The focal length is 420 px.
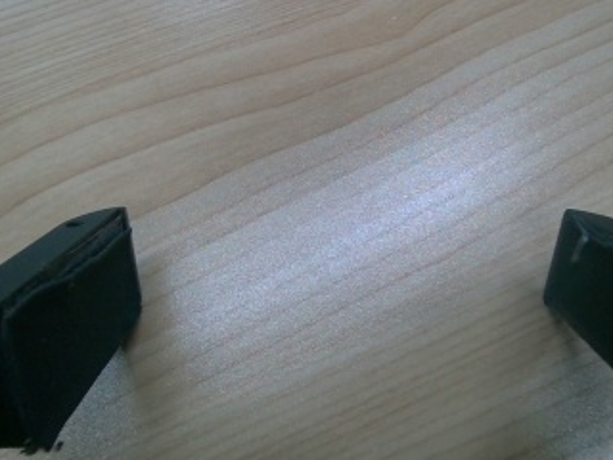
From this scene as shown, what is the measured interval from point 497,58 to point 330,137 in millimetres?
62

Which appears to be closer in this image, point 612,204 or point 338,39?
point 612,204

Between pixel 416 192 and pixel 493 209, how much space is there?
0.84 inches

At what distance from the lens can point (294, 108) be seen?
12.5 centimetres

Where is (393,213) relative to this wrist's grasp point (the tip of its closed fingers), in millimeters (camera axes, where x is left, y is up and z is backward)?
(-11, 6, -2)

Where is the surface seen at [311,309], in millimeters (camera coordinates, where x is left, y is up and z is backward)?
(-1, -20, -104)

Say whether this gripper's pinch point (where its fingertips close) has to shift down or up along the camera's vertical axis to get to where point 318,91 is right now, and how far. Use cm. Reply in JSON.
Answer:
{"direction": "up", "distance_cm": 4.4}

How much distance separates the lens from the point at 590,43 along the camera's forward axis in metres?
0.13

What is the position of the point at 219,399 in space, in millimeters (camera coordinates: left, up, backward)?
(20, -40, -98)

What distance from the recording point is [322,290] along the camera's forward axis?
0.348 ft

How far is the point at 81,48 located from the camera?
133mm

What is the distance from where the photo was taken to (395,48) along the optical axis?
5.22 inches

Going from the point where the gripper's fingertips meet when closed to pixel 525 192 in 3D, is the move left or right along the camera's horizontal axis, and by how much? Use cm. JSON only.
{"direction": "right", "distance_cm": 4.9}

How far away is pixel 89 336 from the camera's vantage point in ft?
0.24

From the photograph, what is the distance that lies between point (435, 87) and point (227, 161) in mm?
68

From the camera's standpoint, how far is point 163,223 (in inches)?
4.43

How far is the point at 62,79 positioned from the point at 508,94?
0.14 meters

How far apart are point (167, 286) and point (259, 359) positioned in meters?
0.03

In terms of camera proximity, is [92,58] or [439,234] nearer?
[439,234]

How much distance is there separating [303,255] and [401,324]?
0.099 feet

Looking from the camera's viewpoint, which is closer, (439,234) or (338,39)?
(439,234)

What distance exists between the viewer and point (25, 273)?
6.2cm

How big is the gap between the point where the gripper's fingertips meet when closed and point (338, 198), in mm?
12

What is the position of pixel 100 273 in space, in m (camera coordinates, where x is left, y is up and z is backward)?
(0.037, -0.008, -0.076)

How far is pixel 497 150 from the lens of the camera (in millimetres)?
120
